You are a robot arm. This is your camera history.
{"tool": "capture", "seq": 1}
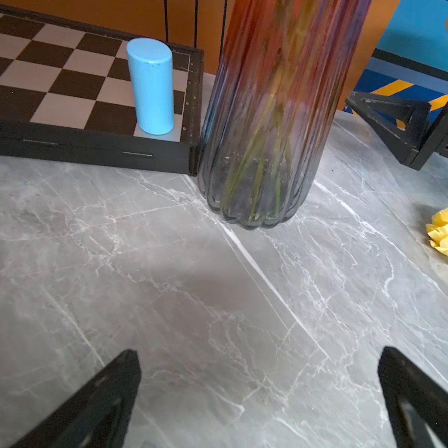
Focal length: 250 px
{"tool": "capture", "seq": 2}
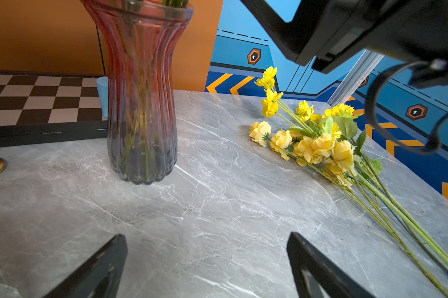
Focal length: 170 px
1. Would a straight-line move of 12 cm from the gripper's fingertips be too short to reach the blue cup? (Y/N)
Y
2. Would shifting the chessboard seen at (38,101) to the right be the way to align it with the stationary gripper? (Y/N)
Y
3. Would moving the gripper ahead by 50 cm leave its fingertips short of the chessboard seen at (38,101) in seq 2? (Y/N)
N
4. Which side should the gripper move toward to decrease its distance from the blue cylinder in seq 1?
left
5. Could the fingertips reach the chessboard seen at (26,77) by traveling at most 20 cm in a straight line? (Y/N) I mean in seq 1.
N
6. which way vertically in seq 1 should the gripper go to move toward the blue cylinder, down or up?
up
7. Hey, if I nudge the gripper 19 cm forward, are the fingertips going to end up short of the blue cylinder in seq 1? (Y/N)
N
